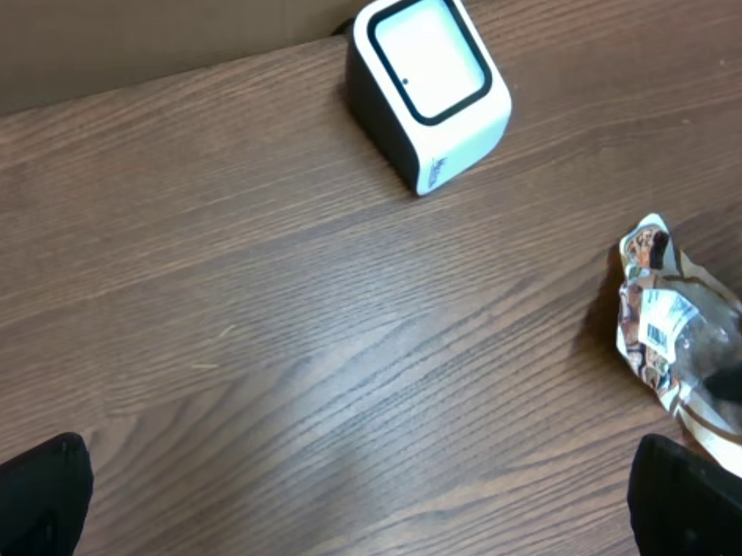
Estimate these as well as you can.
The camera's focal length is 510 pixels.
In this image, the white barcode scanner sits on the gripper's right.
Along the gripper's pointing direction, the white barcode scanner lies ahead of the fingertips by 30.1 centimeters.
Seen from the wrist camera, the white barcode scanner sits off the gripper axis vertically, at 3.1 centimeters up.
